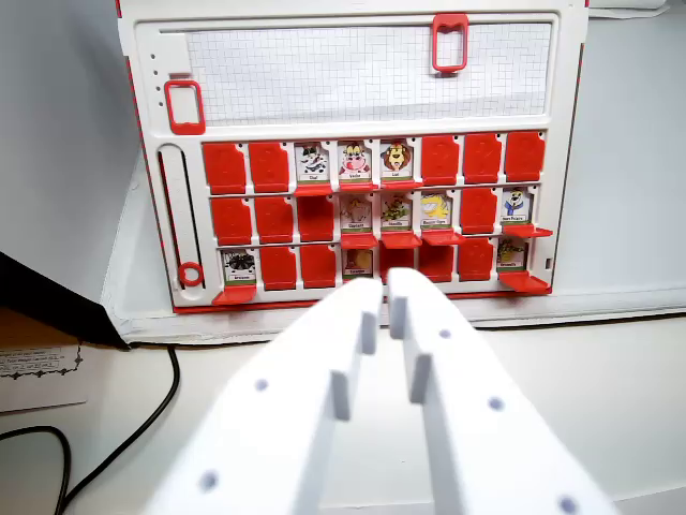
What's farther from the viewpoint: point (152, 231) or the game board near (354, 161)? Point (152, 231)
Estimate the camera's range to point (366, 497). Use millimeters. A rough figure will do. About 257 millimetres
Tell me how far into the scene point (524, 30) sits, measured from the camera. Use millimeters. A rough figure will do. About 257 millimetres
